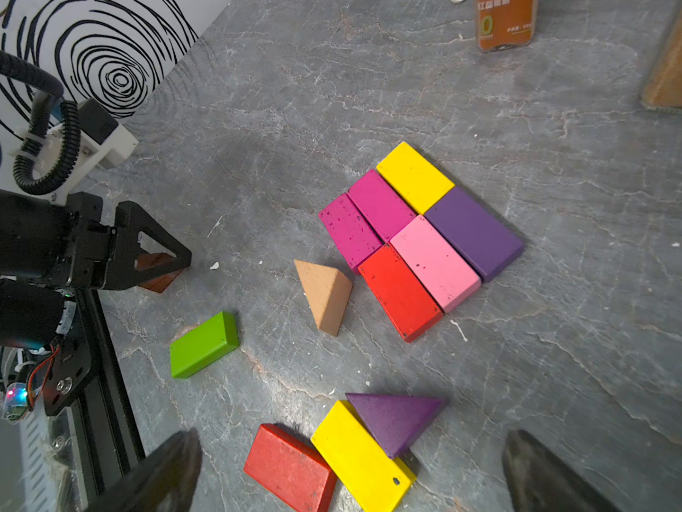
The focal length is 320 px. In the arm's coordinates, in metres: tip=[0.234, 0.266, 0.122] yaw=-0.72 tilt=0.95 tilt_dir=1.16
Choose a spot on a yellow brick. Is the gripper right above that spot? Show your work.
Yellow brick: pixel (361, 466)
Where the gripper would land: (420, 435)
Offset right in the picture ≈ -0.038 m
Offset up in the picture ≈ -0.016 m
Picture right, in the arm's axes = (cos(yaw), sin(yaw)) = (cos(-0.72), sin(-0.72)) = (0.752, -0.659)
Picture up, in the arm's axes = (-sin(yaw), cos(yaw)) = (0.659, 0.752)
Move = offset right × picture right + offset up × picture up = -0.038 × (0.752, -0.659) + (-0.016) × (0.659, 0.752) = (-0.039, 0.013) m
Goal = tip + move = (0.234, 0.266) + (-0.039, 0.013) = (0.195, 0.279) m
Length of the move = √((-0.039)² + 0.013²) = 0.041 m
Lined up (within 0.02 m)? 0.041 ≥ 0.02, so no
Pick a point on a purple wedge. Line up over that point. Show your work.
Purple wedge: pixel (393, 419)
Where the gripper would land: (420, 435)
Offset right in the picture ≈ -0.013 m
Offset up in the picture ≈ 0.007 m
Picture right, in the arm's axes = (cos(yaw), sin(yaw)) = (cos(-0.72), sin(-0.72)) = (0.752, -0.659)
Picture up, in the arm's axes = (-sin(yaw), cos(yaw)) = (0.659, 0.752)
Move = offset right × picture right + offset up × picture up = -0.013 × (0.752, -0.659) + 0.007 × (0.659, 0.752) = (-0.005, 0.014) m
Goal = tip + move = (0.234, 0.266) + (-0.005, 0.014) = (0.229, 0.280) m
Length of the move = √((-0.005)² + 0.014²) = 0.015 m
Lined up to begin with (within 0.02 m)? 0.015 < 0.02, so yes
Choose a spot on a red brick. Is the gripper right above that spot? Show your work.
Red brick: pixel (290, 471)
Where the gripper would land: (420, 435)
Offset right in the picture ≈ -0.086 m
Offset up in the picture ≈ -0.021 m
Picture right, in the arm's axes = (cos(yaw), sin(yaw)) = (cos(-0.72), sin(-0.72)) = (0.752, -0.659)
Picture up, in the arm's axes = (-sin(yaw), cos(yaw)) = (0.659, 0.752)
Move = offset right × picture right + offset up × picture up = -0.086 × (0.752, -0.659) + (-0.021) × (0.659, 0.752) = (-0.079, 0.041) m
Goal = tip + move = (0.234, 0.266) + (-0.079, 0.041) = (0.155, 0.307) m
Length of the move = √((-0.079)² + 0.041²) = 0.089 m
Lined up (within 0.02 m)? 0.089 ≥ 0.02, so no
